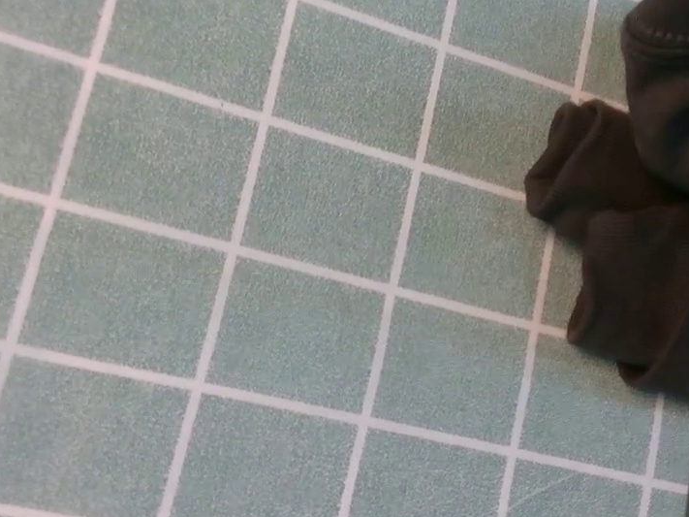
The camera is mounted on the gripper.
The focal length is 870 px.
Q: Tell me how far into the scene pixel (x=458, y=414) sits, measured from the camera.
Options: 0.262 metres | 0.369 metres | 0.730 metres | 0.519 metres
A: 0.262 metres
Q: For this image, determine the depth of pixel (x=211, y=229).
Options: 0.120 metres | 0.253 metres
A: 0.253 metres
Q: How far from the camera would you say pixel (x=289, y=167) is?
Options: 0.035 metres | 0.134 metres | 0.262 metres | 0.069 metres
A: 0.262 metres
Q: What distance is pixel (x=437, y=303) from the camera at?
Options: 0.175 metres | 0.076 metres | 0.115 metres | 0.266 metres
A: 0.266 metres
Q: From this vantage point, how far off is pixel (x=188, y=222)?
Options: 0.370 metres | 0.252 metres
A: 0.252 metres
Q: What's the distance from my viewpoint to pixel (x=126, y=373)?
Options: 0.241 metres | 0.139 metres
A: 0.241 metres
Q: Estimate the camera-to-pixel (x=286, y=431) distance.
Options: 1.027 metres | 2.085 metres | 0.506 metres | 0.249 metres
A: 0.249 metres
